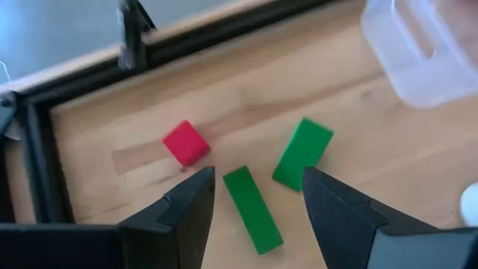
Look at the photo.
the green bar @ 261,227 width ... 2.4 cm.
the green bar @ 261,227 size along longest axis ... 7.6 cm.
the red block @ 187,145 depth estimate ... 21.3 cm.
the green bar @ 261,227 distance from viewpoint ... 21.6 cm.
